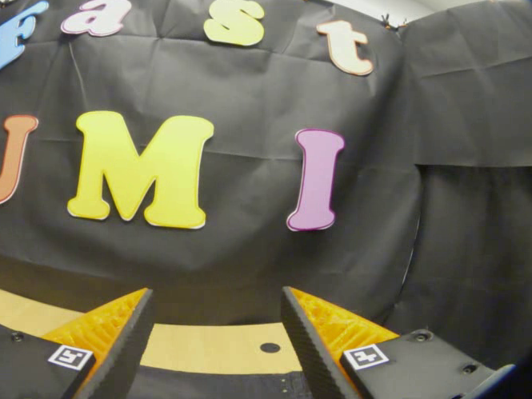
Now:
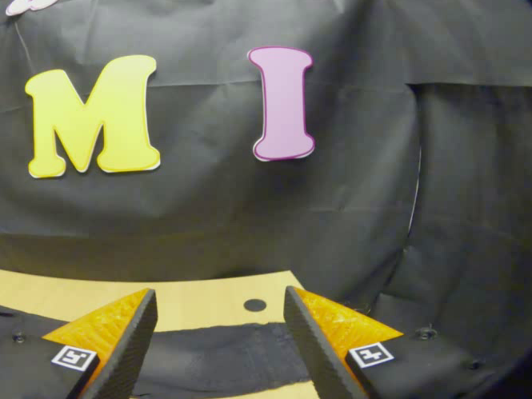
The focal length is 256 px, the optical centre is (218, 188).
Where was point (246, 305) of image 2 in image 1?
[260, 347]
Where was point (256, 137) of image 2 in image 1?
[291, 210]
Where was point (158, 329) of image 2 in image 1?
[183, 369]
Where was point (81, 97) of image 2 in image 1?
[136, 147]
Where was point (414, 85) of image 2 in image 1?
[421, 166]
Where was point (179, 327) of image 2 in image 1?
[203, 368]
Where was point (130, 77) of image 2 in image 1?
[188, 139]
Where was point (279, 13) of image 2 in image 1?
[322, 92]
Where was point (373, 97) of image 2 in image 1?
[386, 176]
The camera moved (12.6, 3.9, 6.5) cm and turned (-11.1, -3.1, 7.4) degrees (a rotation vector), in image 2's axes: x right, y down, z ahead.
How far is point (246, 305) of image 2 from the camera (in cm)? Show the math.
Same point in image 1: (260, 347)
Lens distortion: too large to triangulate
Depth by eye ~ 53.0 cm
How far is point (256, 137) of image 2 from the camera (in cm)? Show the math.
Same point in image 1: (291, 210)
Lens distortion: too large to triangulate
Depth by eye ~ 54.2 cm
